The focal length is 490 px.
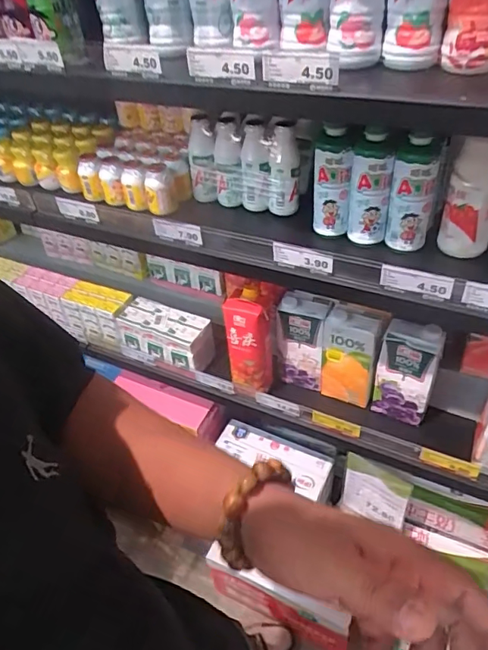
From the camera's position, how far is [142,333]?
100.9 centimetres

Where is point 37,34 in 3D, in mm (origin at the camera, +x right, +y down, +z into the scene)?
(-277, -389, 657)

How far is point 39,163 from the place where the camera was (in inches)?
36.01

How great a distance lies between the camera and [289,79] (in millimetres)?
537

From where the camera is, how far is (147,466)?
0.368 m

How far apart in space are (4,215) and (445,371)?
2.835ft

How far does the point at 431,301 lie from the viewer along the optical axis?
640mm

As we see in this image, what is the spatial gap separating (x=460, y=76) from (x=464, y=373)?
0.494 meters

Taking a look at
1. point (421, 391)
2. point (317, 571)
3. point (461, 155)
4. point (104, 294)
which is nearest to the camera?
point (317, 571)

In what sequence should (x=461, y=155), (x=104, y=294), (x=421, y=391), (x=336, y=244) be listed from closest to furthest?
1. (x=461, y=155)
2. (x=336, y=244)
3. (x=421, y=391)
4. (x=104, y=294)

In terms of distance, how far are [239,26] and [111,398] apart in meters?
0.488

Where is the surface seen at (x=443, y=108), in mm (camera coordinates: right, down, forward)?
(197, -213, 483)

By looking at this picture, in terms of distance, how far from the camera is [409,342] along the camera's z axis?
0.804 metres

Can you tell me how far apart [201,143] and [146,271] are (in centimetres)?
37.3

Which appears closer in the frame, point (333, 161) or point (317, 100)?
point (317, 100)

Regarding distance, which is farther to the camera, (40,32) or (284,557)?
(40,32)

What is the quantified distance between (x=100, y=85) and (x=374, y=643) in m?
0.685

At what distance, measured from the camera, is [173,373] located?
1.027m

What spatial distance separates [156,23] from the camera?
2.172ft

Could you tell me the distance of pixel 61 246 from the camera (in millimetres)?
1173

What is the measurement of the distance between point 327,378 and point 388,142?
45.1cm

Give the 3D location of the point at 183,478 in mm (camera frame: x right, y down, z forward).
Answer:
(-43, 110, 351)

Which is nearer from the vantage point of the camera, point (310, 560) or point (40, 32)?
point (310, 560)
